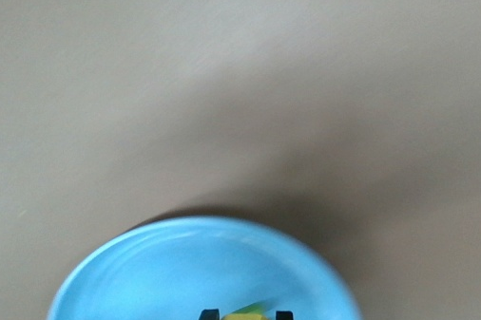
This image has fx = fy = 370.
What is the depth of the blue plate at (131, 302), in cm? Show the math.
Real span: about 17.4 cm
Edges: (52, 303), (347, 290)
Span in pixels = sqrt((347 - 52)^2 + (303 - 290)^2) = 295 px
Depth = focal length * real span / span in pixels = 370 * 17.4 / 295 = 21.8 cm
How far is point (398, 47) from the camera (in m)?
0.20
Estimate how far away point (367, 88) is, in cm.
20.9
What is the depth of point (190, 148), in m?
0.21
